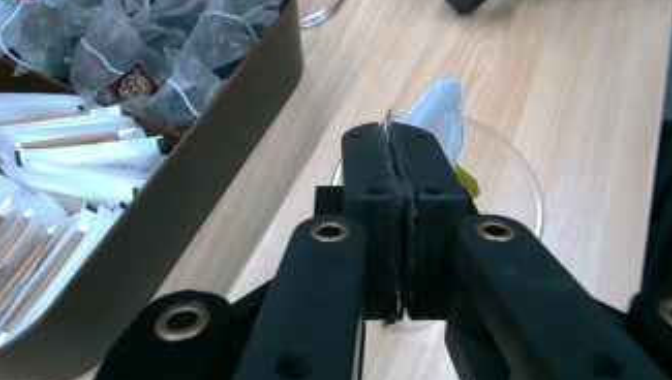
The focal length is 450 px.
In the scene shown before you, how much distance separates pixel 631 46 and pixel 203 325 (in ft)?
1.16

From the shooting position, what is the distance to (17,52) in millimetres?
227

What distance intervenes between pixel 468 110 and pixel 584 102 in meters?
0.08

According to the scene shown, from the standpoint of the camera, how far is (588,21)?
316 mm

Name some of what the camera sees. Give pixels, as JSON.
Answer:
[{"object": "bag", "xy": [439, 112]}]

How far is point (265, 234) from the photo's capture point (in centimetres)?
24.3

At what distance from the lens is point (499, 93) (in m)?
0.29

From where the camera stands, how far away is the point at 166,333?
0.06 meters

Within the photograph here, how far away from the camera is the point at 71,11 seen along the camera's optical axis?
0.771 feet

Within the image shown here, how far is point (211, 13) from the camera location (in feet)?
0.75

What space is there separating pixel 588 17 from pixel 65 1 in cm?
34.3

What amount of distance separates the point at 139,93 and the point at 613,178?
26.3 centimetres

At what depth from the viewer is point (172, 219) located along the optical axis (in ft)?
0.71

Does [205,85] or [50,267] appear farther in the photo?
[205,85]

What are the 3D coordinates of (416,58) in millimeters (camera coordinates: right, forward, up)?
(55, 303, 90)

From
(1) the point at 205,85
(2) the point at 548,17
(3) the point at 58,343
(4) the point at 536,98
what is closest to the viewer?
(3) the point at 58,343

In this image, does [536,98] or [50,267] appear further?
[536,98]

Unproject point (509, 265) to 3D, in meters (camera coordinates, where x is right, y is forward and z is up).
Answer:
(0.027, 0.069, -0.012)
